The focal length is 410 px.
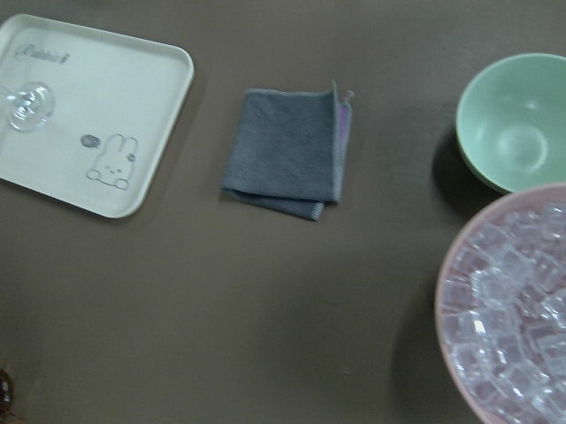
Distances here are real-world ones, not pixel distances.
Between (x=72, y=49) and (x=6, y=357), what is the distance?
1.282ft

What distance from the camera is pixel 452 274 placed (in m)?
0.30

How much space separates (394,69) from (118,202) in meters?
0.35

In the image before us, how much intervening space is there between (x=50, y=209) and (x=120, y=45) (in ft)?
0.74

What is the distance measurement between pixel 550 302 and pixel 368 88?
0.27 metres

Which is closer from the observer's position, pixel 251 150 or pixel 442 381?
pixel 442 381

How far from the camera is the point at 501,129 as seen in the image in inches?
16.12

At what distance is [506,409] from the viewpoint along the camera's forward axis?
11.76 inches

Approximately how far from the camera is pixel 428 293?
0.39 m

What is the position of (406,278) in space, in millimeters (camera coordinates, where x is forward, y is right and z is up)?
(399, 119, -66)

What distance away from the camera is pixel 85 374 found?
1.430ft

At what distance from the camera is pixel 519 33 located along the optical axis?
0.44m

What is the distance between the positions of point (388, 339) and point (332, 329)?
5.4 cm

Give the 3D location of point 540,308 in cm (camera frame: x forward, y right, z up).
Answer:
(32.3, 20.3, -7.8)

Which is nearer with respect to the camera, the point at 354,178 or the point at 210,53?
the point at 354,178

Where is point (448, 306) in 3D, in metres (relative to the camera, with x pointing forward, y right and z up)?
(0.300, 0.121, -0.070)

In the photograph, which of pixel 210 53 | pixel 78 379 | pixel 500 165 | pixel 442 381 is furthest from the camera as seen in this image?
pixel 210 53

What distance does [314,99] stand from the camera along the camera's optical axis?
0.46 m

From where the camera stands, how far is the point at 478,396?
29.9 centimetres

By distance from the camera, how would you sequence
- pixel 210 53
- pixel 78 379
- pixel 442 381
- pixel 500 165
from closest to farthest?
1. pixel 442 381
2. pixel 500 165
3. pixel 78 379
4. pixel 210 53

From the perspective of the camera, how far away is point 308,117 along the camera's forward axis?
449 millimetres

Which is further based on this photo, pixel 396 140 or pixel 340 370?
pixel 396 140

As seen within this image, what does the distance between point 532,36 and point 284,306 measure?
0.39 m
